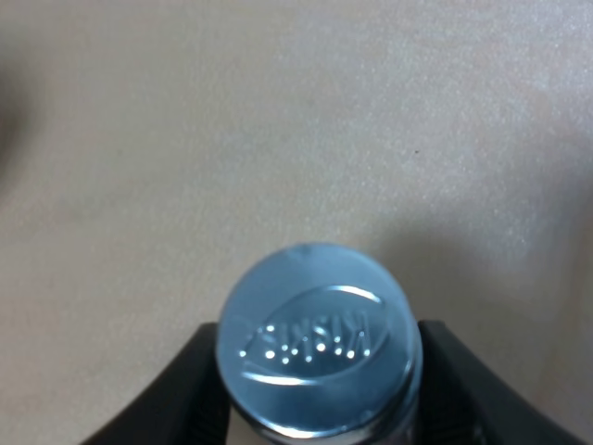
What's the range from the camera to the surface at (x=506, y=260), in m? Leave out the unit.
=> 0.171
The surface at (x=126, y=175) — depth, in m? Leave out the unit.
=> 0.212
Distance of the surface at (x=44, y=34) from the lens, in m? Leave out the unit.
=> 0.267
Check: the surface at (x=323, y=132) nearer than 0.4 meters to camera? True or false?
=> True
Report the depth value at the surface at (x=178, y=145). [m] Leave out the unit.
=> 0.216
